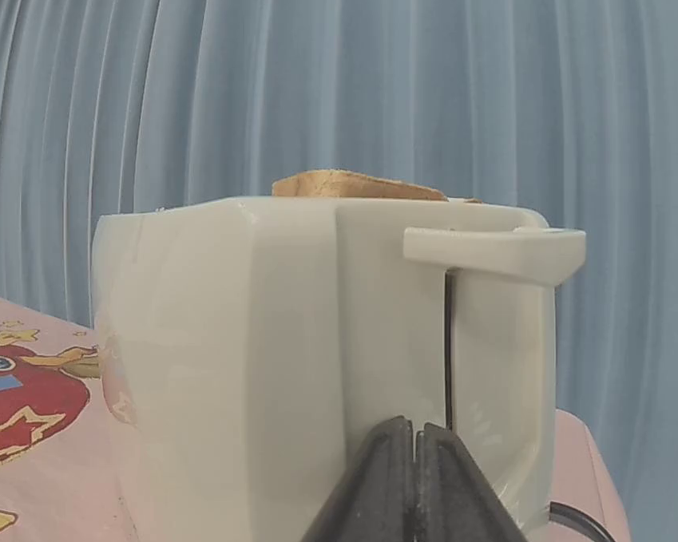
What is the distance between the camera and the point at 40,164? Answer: 1.45 m.
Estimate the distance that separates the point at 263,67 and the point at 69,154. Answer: 0.90 m.
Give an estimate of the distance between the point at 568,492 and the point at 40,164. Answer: 1.88 m.
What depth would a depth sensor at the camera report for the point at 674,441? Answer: 0.67 m.
